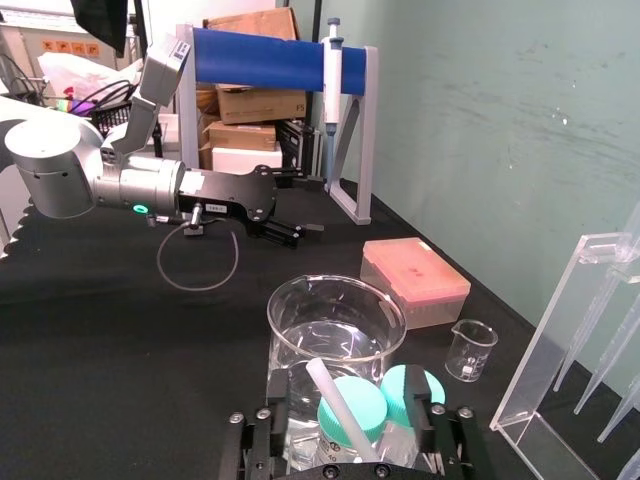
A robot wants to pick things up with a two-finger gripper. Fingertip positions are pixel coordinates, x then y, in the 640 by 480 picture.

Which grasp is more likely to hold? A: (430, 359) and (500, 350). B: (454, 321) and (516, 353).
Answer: A

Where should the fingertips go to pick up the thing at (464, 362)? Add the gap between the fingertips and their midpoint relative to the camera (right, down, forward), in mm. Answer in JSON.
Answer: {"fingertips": [[436, 341], [498, 368]], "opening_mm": 63, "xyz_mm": [144, 109, 395]}

